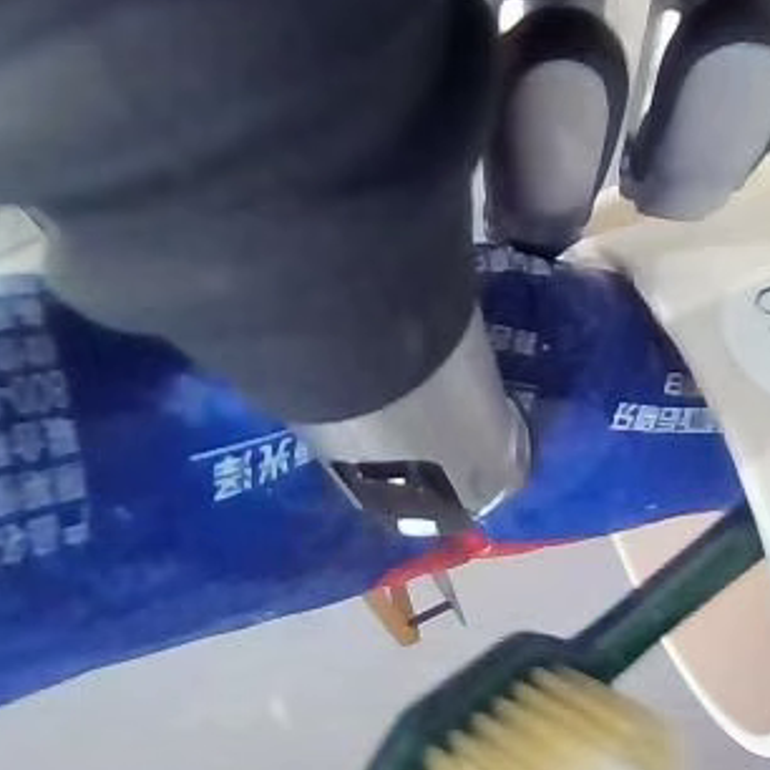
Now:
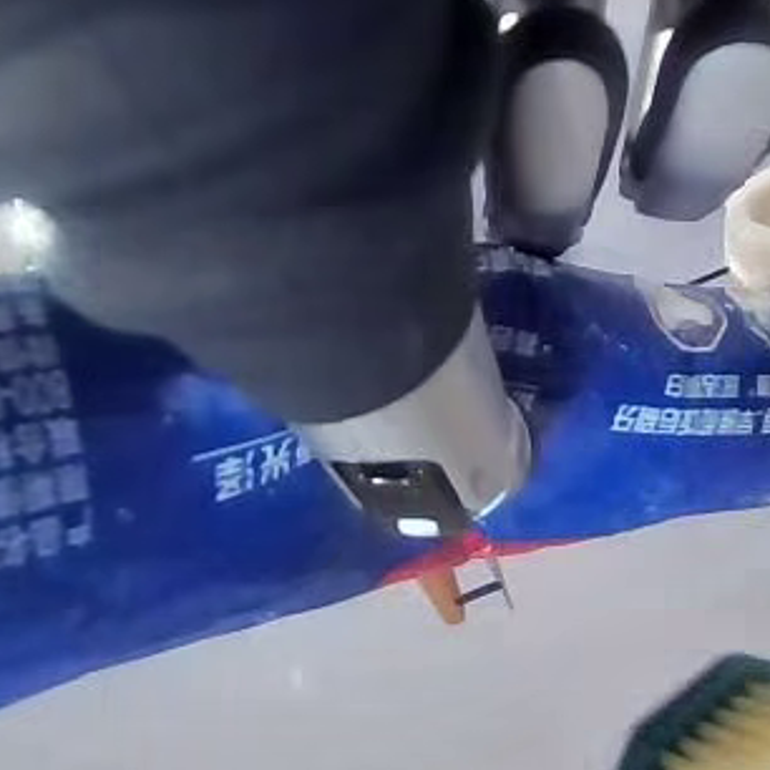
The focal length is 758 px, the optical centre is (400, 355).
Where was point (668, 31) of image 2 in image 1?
on the gripper
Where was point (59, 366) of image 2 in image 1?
on the gripper
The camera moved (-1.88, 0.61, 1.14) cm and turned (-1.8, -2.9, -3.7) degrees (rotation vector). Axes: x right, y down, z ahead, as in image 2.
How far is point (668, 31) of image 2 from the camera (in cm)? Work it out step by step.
Match in image 1: it moves with the camera, so can't triangulate
Depth by eye ~ 11.7 cm
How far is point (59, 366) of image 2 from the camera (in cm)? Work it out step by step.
Match in image 1: it moves with the camera, so can't triangulate
Depth by eye ~ 10.2 cm
